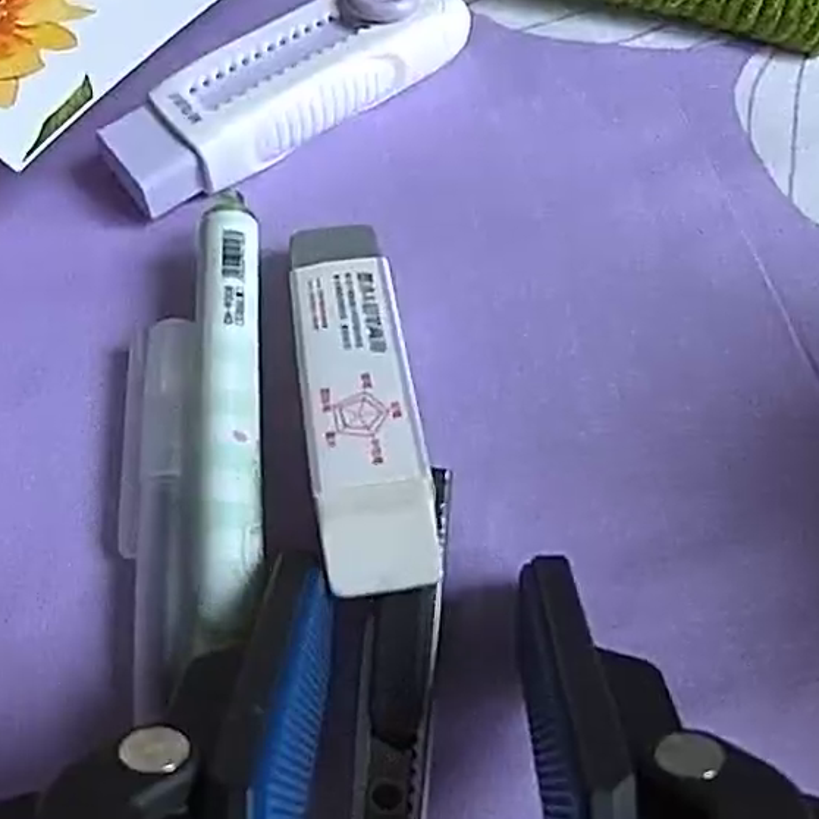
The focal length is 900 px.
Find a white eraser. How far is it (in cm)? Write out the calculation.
Location: (360, 408)
Endpoints: (302, 420), (415, 402)
Size in the image = sqrt((415 - 302)^2 + (420 - 402)^2) = 114 px
Actual size ≈ 1.6 cm
Distance = focal length * actual size / size in the image = 900 * 1.6 / 114 = 12.6 cm
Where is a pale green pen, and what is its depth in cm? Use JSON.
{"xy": [229, 408], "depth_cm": 12.8}
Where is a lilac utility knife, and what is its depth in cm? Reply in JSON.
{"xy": [288, 85], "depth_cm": 15.9}
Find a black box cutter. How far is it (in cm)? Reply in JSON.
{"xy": [383, 806], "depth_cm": 10.7}
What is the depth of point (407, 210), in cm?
16.4
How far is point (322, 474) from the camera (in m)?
0.121
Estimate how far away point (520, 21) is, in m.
0.194
